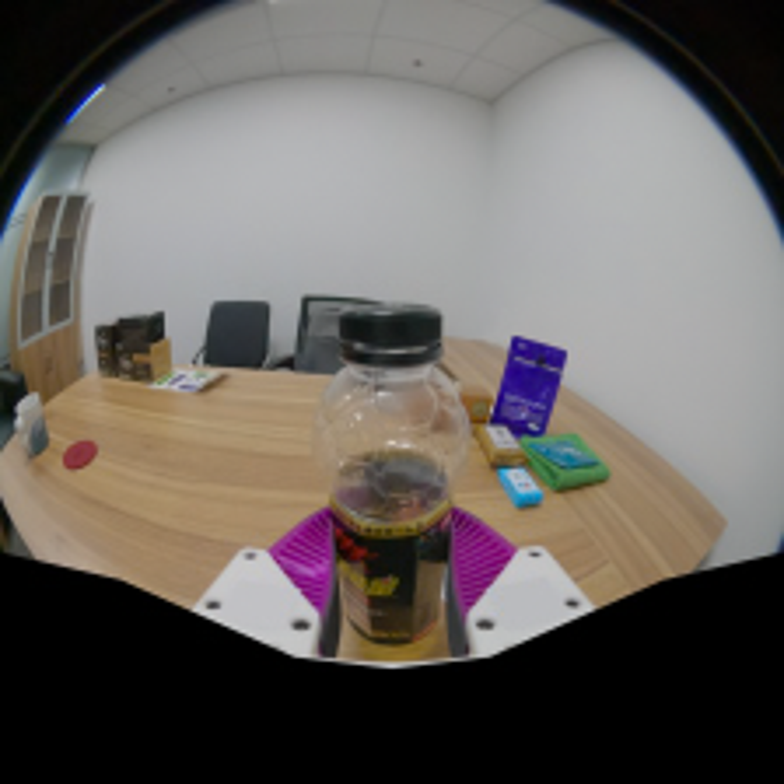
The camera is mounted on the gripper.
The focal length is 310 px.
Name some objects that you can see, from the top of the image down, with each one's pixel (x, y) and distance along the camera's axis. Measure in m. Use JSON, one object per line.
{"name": "black office chair", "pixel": [236, 330], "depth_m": 1.475}
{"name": "black office chair", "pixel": [316, 351], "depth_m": 1.325}
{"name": "brown small box", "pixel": [148, 365], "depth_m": 0.565}
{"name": "magazine", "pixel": [197, 379], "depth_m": 0.644}
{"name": "purple pouch", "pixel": [526, 397], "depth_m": 0.581}
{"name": "brown small box", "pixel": [477, 400], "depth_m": 0.584}
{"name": "brown small box", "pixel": [498, 446], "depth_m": 0.488}
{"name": "green cloth", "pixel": [554, 477], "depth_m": 0.429}
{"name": "blue small box", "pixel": [516, 481], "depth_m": 0.419}

